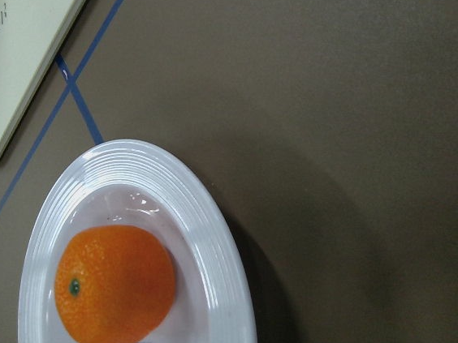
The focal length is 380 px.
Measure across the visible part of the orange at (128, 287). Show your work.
True size ≈ 6.9 cm
Edges: (54, 287), (174, 287)
Size in pixels = 174 − 54 = 120 px
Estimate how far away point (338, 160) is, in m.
0.184
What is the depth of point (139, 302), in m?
0.199
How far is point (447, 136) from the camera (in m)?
0.155
